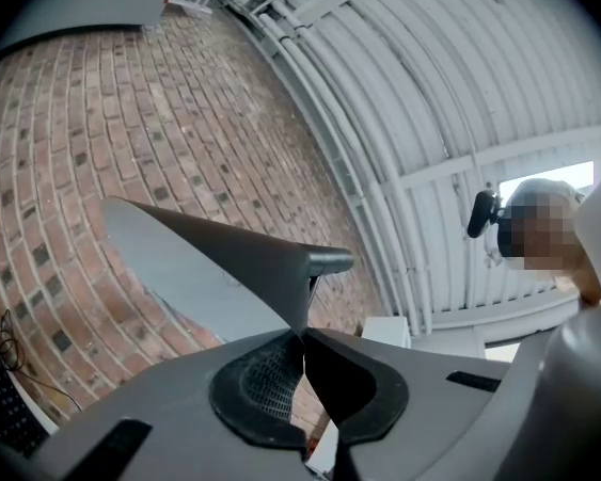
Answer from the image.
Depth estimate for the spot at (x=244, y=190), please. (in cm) The depth is 56.6 cm.
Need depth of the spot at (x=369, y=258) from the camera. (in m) That's 1.453 m.
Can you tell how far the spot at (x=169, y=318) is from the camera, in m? About 0.297 m from the camera.
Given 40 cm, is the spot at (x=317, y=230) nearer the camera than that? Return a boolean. False
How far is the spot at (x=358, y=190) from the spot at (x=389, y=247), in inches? Around 23.0 in, point to point.
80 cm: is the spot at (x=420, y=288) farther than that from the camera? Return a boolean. True
